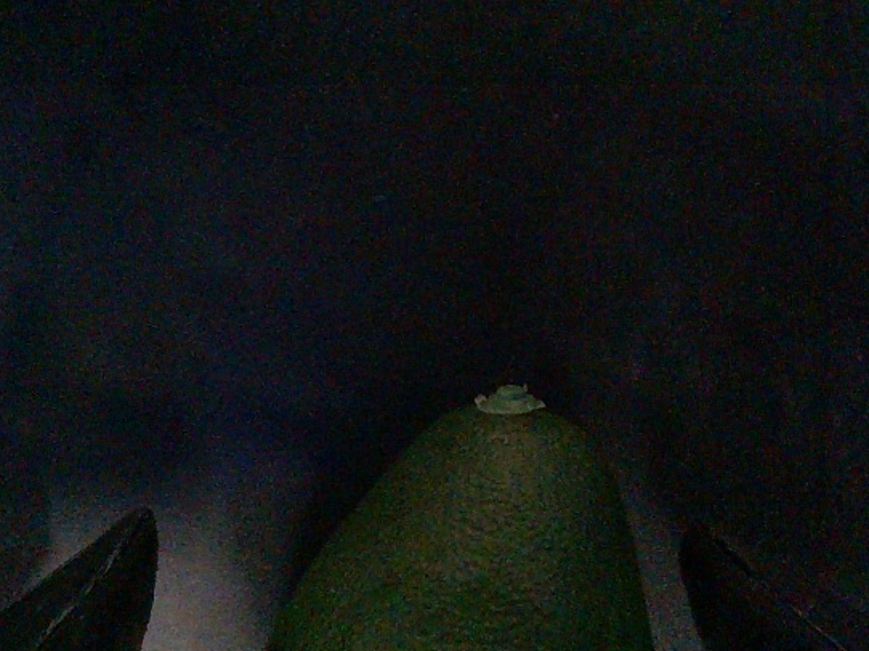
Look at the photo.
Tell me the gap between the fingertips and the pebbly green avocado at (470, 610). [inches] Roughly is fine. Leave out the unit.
1
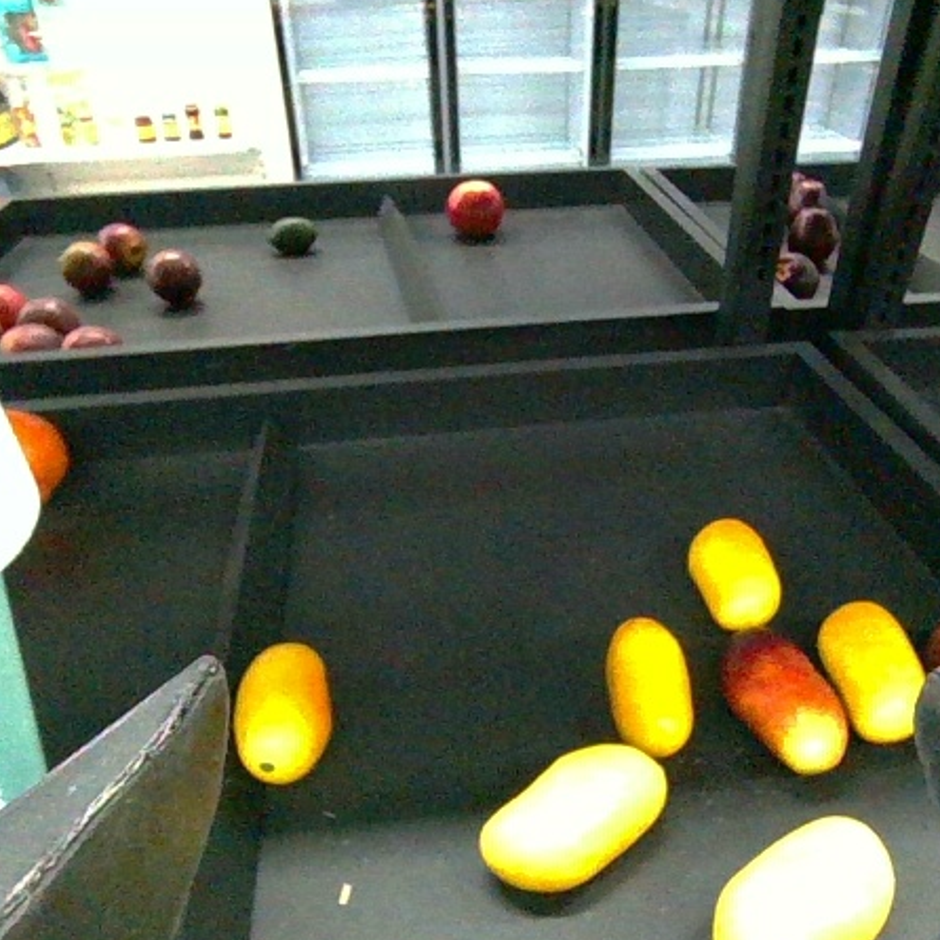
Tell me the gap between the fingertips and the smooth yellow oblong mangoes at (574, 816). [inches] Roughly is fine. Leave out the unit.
17
